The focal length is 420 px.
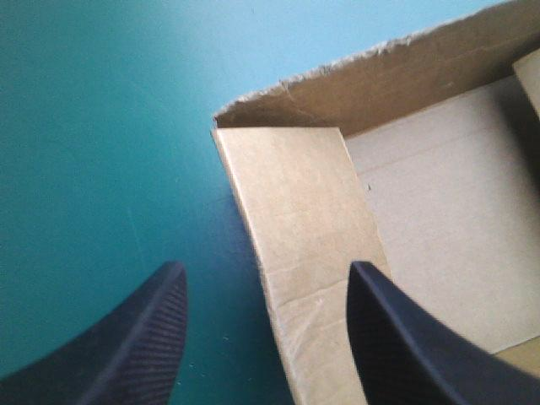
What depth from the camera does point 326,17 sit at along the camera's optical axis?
34.8 centimetres

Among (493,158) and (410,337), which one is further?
(493,158)

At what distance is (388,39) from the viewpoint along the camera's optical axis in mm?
342

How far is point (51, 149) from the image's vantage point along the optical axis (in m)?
0.335

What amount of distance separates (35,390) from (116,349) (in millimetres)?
15

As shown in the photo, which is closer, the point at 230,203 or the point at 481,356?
the point at 481,356

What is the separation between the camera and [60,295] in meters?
0.312

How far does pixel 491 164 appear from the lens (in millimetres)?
318

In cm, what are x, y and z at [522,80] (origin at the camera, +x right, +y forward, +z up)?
(17.5, 28.8, 6.9)

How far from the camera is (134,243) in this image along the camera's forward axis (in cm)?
31.7

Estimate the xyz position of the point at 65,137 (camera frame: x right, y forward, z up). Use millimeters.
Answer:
(-161, 337, 36)

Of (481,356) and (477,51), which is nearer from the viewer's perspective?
(481,356)

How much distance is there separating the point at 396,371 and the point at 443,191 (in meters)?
0.259

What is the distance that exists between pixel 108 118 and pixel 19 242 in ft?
0.381

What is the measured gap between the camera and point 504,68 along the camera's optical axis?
0.308 meters

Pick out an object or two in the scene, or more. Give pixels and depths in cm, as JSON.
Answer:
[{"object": "bare teal-green cover", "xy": [100, 126], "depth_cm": 33.8}, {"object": "box", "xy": [406, 169], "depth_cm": 32.0}, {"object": "tray floor", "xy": [439, 211], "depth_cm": 31.2}]

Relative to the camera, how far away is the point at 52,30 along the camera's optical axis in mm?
357

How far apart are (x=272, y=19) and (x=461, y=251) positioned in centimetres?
23.6
